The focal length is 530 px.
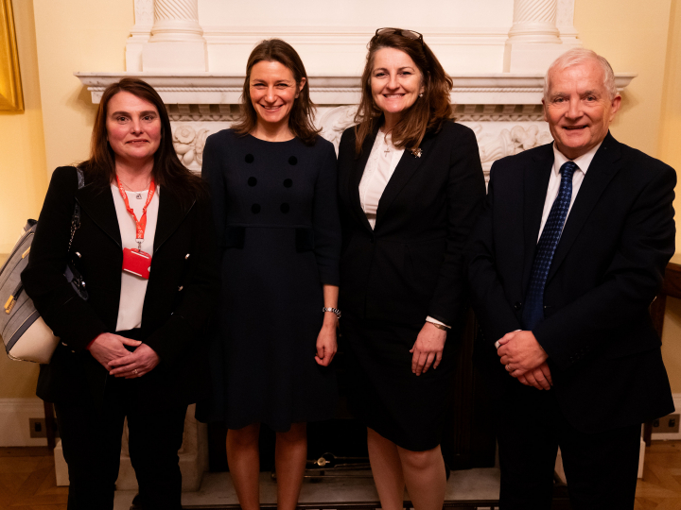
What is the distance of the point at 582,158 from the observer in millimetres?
1520

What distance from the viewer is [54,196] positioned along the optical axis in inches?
63.1

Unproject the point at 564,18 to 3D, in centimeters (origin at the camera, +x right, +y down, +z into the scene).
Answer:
(111, -117, 263)

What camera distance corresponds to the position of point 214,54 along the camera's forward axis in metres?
2.62

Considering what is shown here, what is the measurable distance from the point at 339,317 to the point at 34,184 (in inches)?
78.7

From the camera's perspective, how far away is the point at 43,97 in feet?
8.24

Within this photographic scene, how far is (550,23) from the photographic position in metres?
2.54

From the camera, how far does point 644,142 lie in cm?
266

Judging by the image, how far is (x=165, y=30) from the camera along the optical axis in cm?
243

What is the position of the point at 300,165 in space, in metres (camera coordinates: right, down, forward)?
(-0.14, -0.31, 1.86)

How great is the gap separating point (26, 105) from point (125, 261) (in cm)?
175

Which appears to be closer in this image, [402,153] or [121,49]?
[402,153]

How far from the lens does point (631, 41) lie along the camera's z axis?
2.62 metres

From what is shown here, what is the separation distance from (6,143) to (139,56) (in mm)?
968

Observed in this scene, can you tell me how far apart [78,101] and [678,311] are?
3459mm

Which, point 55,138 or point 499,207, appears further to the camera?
point 55,138

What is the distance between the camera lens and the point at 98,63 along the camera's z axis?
253cm

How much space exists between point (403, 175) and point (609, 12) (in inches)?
66.0

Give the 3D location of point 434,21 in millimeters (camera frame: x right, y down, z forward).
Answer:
(475, -1183, 2677)

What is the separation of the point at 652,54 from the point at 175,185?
2.39 metres

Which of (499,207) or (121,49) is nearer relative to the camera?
(499,207)
